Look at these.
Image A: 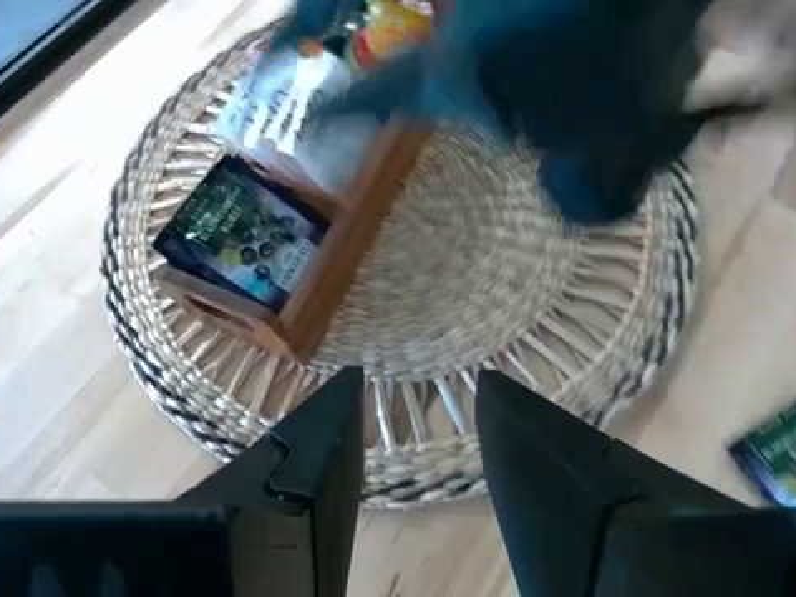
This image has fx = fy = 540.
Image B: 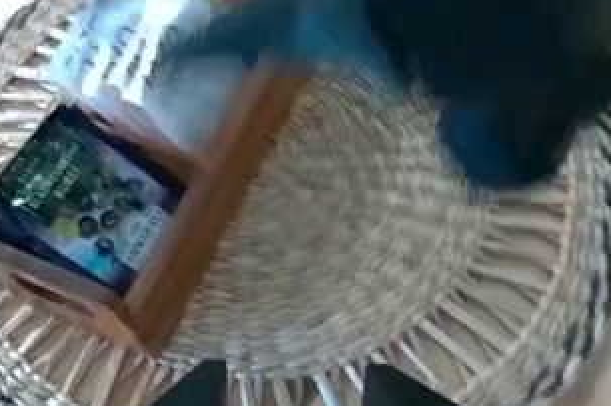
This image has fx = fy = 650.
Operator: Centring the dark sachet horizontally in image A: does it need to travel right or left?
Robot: Right.
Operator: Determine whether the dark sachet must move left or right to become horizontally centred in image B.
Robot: Right.
